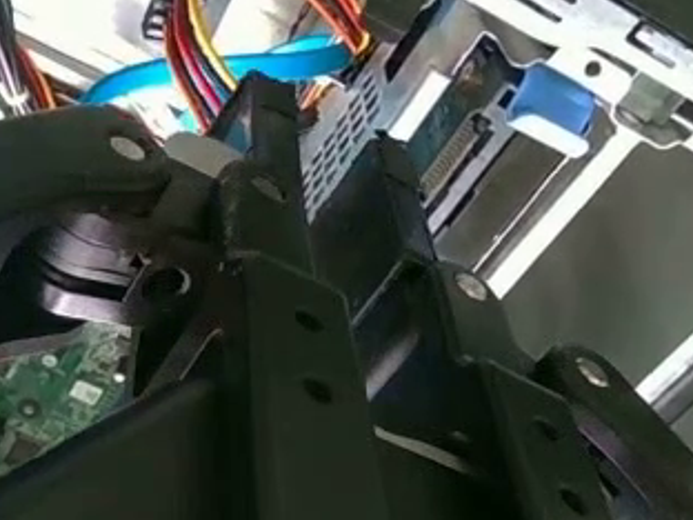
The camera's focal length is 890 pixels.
Q: Checking: how far is the surface at (263, 398) from the surface at (298, 261)? A rough figure will do.
A: It comes to 3 cm.
Q: Under 12 cm from the camera, the surface at (223, 518)?
A: yes
Q: the depth at the surface at (234, 454)? A rough figure will do.
A: 8 cm from the camera.
Q: Given the surface at (263, 398) and the surface at (596, 23), return the one farther from the camera.
A: My answer is the surface at (596, 23).
Q: What is the distance between the camera and the surface at (298, 261)? A rough figure will do.
A: Looks like 11 cm.
